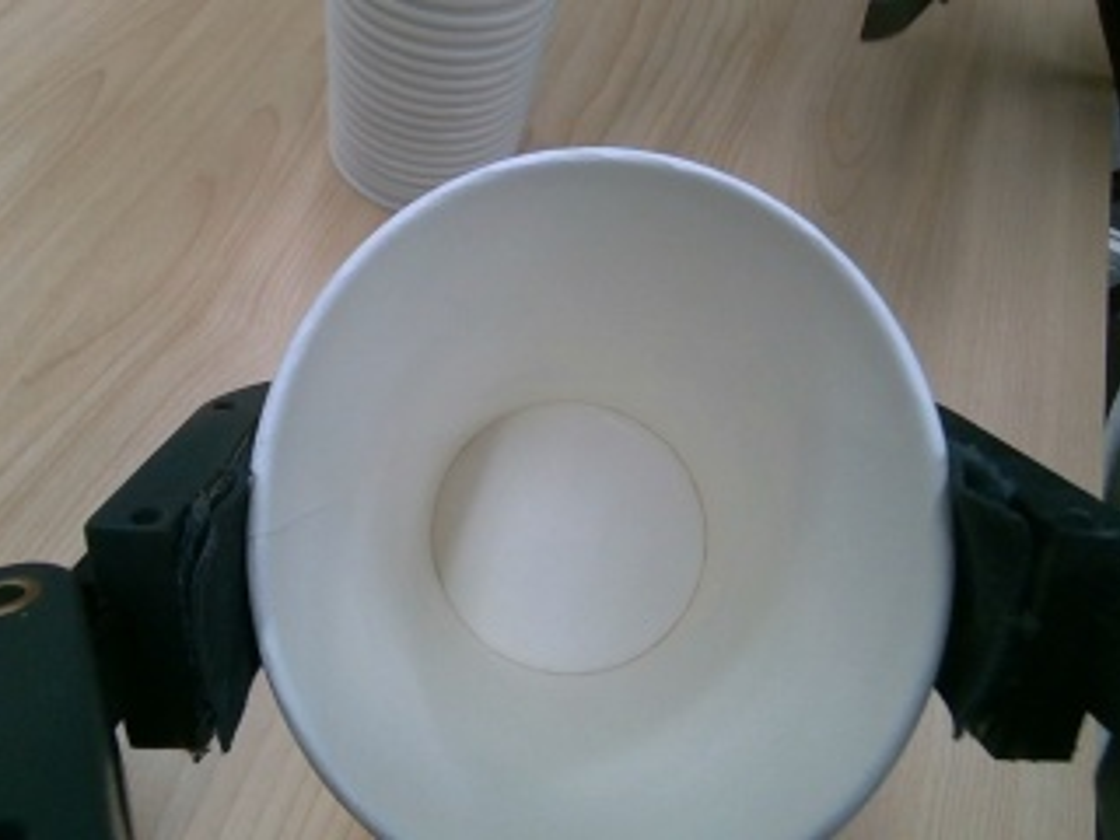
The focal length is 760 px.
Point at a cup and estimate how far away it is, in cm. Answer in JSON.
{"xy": [432, 61], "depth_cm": 22.5}
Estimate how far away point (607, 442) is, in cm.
12.2
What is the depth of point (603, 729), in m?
0.095
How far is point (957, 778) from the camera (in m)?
0.226
